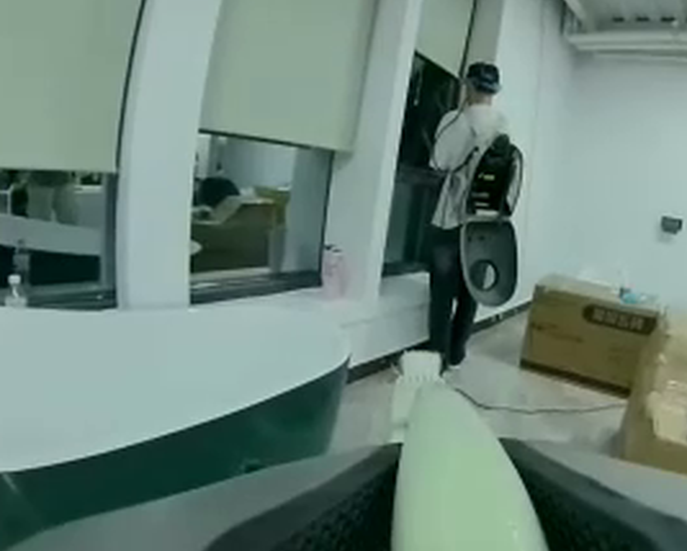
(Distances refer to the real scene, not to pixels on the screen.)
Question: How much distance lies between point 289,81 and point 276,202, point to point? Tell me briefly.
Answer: ~2.0 ft

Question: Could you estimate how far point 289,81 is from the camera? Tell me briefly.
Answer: It's about 5.0 ft away.

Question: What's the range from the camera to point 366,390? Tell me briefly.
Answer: Roughly 6.3 ft from the viewpoint.

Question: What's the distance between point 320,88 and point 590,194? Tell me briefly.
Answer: Best guess: 8.6 ft.

